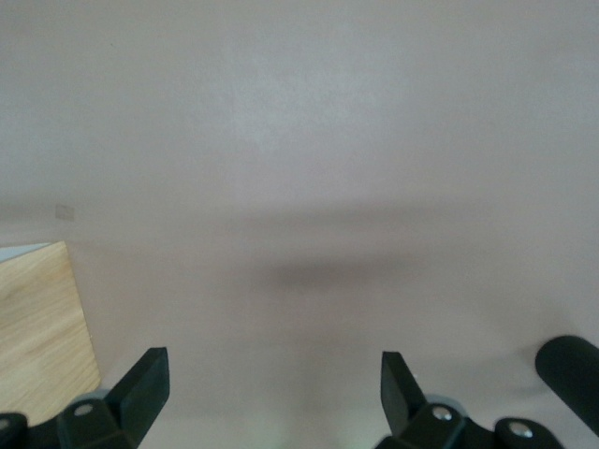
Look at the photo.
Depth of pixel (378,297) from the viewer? 56.9 cm
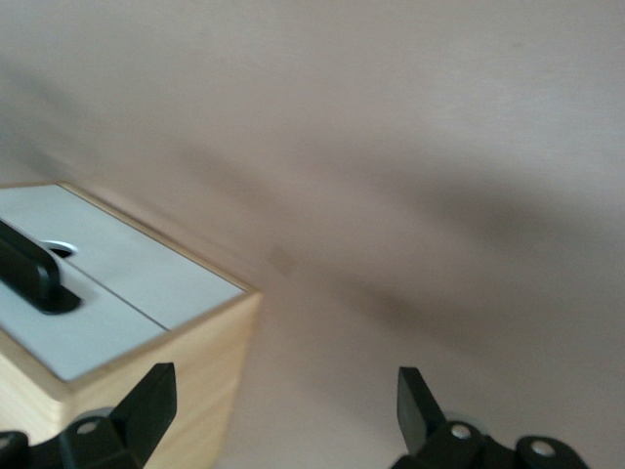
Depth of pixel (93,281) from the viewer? 32.0 cm
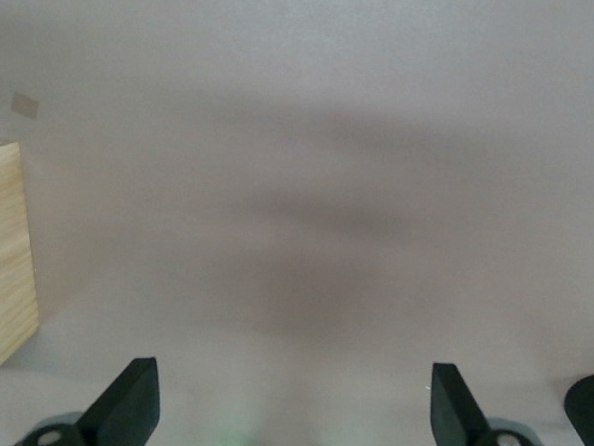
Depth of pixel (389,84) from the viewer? 49.8 cm
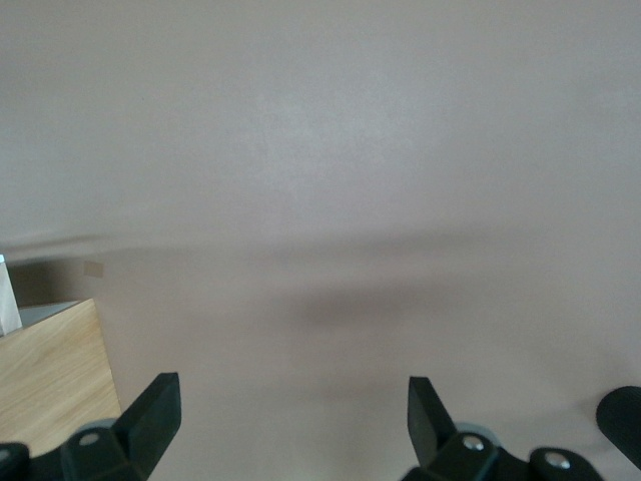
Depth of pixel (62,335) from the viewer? 51.2 cm
